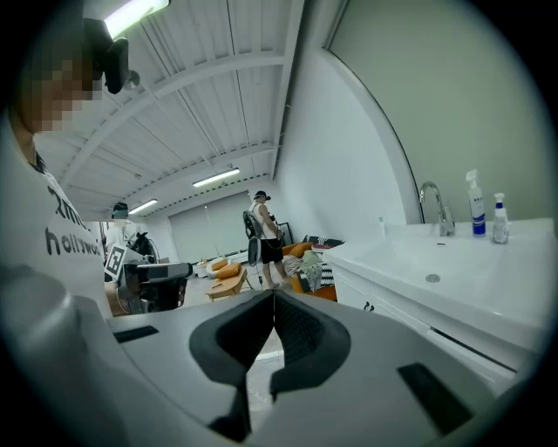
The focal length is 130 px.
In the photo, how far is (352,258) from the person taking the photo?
53.8cm

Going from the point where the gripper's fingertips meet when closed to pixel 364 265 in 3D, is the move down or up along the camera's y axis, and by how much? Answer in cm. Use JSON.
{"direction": "down", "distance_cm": 10.6}

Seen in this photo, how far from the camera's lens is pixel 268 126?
211.2 centimetres

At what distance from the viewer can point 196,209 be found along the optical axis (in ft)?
12.68

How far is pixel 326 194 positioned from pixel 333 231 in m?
0.48

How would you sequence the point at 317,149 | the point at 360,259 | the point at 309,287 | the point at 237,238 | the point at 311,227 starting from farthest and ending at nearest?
the point at 237,238
the point at 311,227
the point at 317,149
the point at 309,287
the point at 360,259

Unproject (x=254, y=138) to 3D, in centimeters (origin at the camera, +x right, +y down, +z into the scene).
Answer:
(-46.5, -174.4, 237.1)

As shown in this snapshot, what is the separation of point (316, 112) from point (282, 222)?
10.620ft

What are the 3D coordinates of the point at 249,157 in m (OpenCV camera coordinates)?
(-0.676, -1.651, 3.013)

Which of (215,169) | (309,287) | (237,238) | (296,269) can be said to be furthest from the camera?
(237,238)

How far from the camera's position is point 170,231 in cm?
369.4

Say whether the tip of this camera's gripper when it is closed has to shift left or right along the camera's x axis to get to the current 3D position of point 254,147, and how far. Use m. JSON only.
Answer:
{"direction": "left", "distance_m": 0.488}

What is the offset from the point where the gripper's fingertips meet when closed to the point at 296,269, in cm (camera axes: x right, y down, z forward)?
(26.4, 55.9, 160.7)

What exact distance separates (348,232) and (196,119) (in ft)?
8.30

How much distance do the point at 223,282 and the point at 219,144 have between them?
2444 millimetres

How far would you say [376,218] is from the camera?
2.802 feet

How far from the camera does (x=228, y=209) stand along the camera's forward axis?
3978 mm

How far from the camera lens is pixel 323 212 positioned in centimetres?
171.9

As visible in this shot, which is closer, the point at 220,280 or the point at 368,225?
the point at 368,225

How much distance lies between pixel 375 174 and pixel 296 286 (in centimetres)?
112.8

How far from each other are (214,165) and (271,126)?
1420mm

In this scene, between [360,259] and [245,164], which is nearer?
[360,259]

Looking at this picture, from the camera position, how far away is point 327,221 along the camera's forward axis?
1.68m

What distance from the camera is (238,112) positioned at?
1.61 metres

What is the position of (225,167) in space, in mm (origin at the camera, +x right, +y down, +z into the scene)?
(-1325, -1462, 3084)

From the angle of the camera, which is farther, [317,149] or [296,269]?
[296,269]

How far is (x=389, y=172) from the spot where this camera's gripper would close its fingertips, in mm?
953
